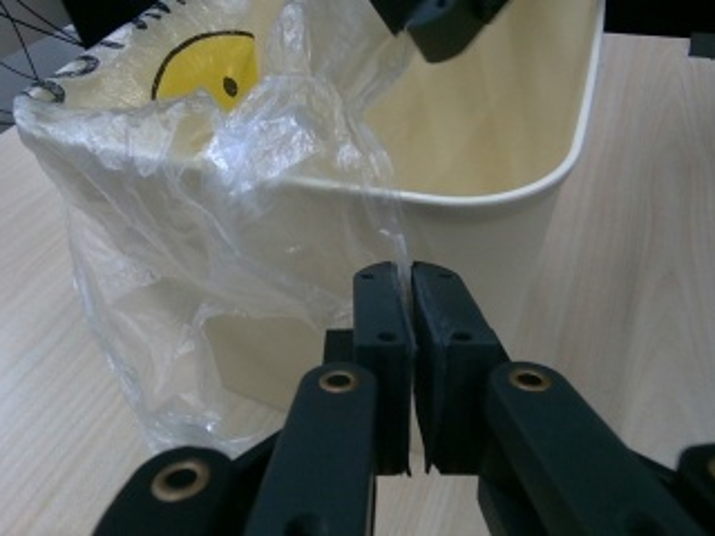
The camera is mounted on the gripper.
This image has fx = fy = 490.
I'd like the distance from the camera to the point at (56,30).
59.9 in
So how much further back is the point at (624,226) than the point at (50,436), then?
2.2 in
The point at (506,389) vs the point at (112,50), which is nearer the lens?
the point at (506,389)
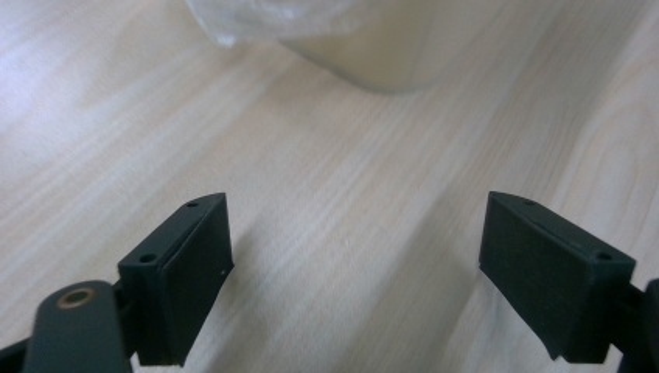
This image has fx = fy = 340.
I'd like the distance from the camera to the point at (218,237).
3.3 in
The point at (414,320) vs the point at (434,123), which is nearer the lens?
the point at (414,320)
